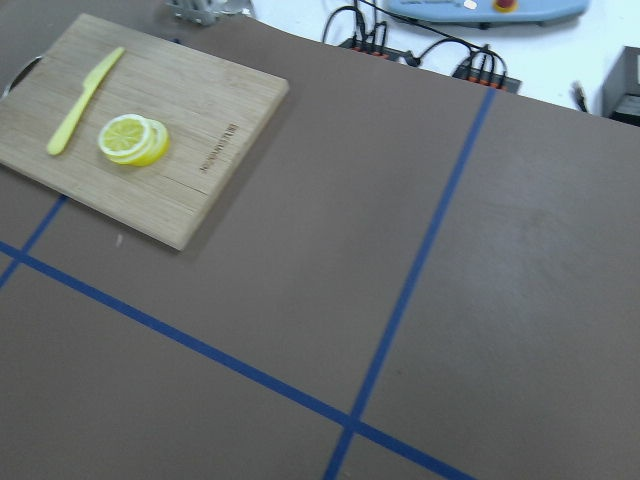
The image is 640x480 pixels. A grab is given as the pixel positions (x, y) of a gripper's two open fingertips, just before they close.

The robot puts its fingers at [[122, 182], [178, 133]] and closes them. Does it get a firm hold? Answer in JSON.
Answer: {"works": false, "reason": "slips"}

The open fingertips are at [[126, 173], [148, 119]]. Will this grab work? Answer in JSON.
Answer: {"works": true}

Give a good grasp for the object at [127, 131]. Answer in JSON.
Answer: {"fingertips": [[103, 166], [171, 122]]}

